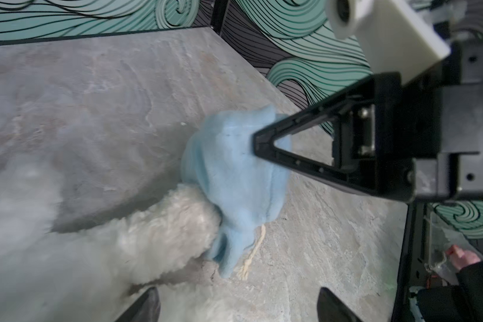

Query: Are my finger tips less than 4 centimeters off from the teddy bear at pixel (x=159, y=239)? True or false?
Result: False.
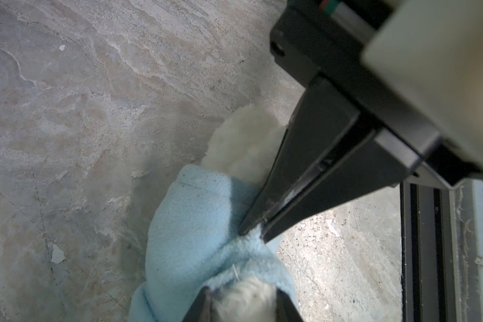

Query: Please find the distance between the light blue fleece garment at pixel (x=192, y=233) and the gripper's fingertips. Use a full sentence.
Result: The Euclidean distance from the gripper fingertips to the light blue fleece garment at pixel (x=192, y=233) is 3.9 centimeters.
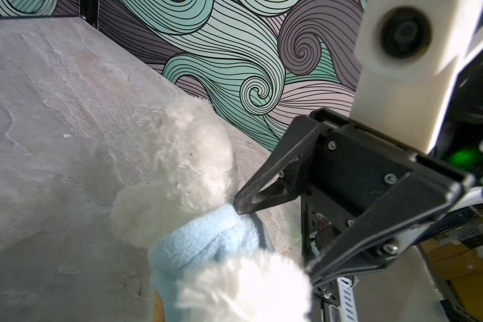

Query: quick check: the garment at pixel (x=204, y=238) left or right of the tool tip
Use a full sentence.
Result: Relative to the gripper, the garment at pixel (x=204, y=238) is on the left.
